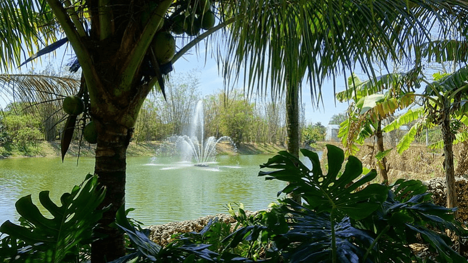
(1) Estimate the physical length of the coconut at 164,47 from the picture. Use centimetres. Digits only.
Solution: 24.2
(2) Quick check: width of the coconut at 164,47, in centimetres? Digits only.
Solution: 17.0
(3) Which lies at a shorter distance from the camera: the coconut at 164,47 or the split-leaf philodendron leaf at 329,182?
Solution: split-leaf philodendron leaf
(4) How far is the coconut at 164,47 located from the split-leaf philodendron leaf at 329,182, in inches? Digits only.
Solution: 64.1
